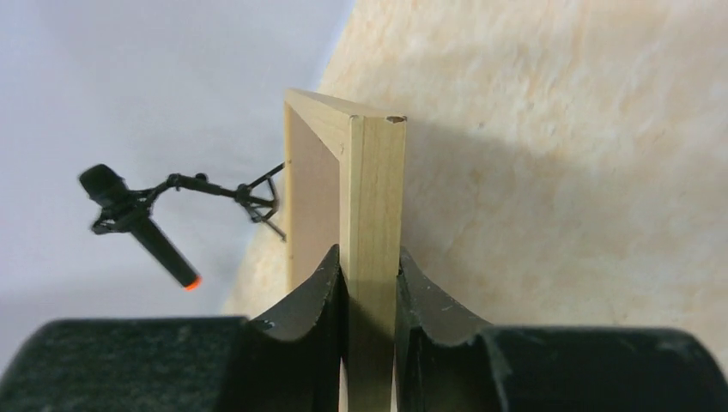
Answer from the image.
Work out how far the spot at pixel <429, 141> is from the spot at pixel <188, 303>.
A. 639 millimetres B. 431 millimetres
A. 639 millimetres
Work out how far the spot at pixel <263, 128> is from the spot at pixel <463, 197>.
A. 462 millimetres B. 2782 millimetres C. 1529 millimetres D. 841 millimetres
A. 462 millimetres
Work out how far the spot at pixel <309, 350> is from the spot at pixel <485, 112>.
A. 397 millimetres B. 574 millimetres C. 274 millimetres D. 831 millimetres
A. 397 millimetres
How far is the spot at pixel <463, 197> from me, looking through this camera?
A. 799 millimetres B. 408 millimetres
B. 408 millimetres
